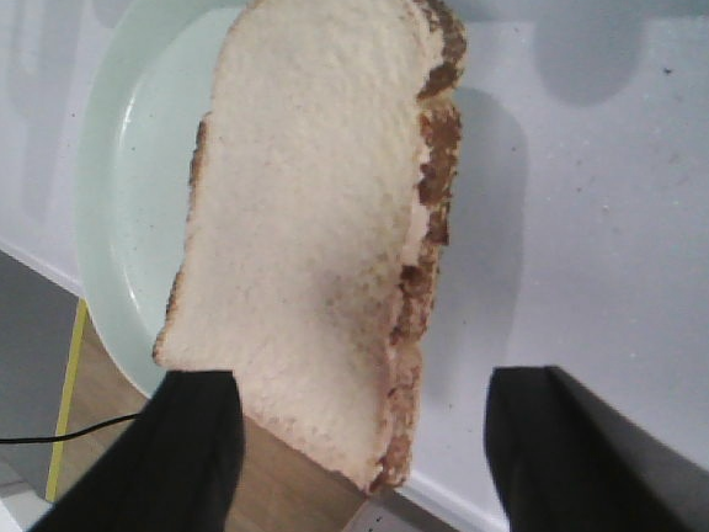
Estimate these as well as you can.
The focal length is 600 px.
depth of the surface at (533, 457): 0.088 m
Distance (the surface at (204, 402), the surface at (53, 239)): 0.301 m
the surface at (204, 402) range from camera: 0.109 m
